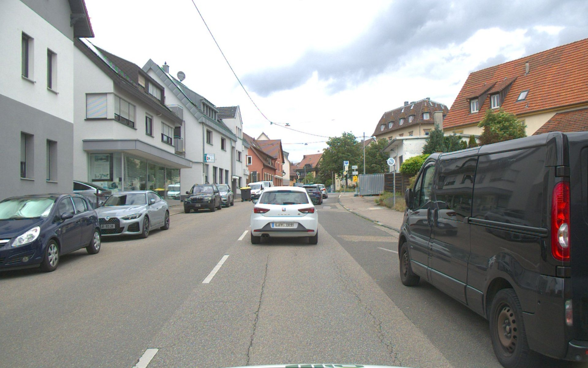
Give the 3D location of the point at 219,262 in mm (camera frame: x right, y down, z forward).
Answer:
(-1566, 1527, 9726)

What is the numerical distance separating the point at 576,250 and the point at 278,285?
461 cm

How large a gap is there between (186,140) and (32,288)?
38.8m

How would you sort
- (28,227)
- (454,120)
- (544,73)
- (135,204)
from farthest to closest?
1. (454,120)
2. (544,73)
3. (135,204)
4. (28,227)

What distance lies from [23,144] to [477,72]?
1889 inches

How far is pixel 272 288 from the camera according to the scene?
7337 mm

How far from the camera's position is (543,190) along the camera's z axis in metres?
3.79

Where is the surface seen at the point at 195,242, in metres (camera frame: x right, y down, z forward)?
(-2.82, 1.60, 13.47)

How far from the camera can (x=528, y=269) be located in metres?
4.00

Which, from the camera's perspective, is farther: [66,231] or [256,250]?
[256,250]

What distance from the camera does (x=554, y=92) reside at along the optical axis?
138ft

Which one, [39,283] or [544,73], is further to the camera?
[544,73]

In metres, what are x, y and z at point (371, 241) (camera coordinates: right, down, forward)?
(1.99, 1.59, 13.64)

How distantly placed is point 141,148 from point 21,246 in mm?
19127

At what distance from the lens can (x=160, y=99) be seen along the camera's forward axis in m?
37.8

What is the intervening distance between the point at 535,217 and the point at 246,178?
2447 inches

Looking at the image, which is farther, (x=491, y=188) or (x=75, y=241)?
(x=75, y=241)

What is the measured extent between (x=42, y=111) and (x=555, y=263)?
18124 mm

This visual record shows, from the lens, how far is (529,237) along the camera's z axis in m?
3.96

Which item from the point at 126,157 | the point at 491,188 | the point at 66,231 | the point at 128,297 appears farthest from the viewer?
the point at 126,157

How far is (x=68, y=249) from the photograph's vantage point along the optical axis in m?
10.4

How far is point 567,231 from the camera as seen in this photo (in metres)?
3.60

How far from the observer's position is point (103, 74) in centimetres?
2745
